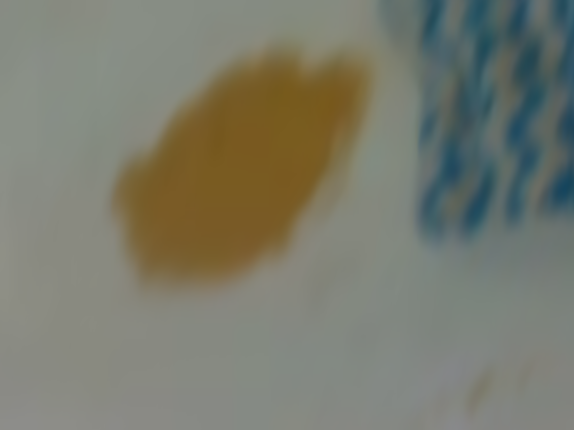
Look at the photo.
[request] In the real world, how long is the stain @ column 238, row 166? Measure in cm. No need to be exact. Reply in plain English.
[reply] The longest side of the stain @ column 238, row 166 is approximately 10cm.
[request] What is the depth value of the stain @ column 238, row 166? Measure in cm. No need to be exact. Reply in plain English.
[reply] In camera coordinates, the stain @ column 238, row 166 has a depth of 45cm.
